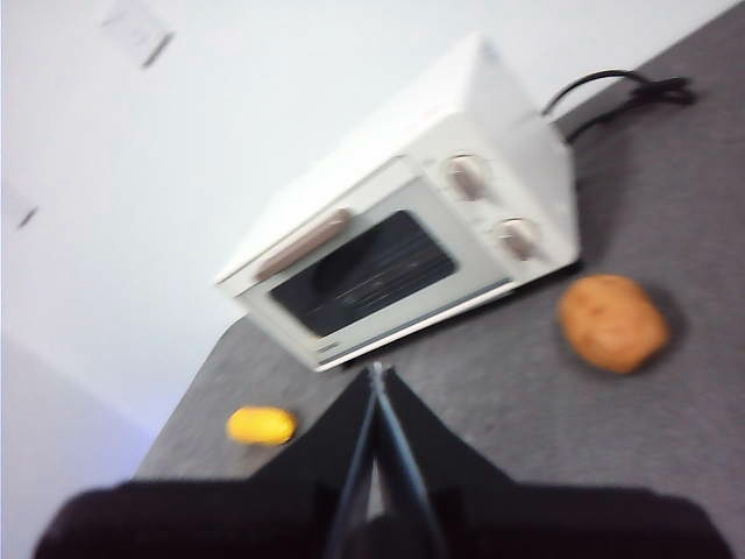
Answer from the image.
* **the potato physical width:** 7 centimetres
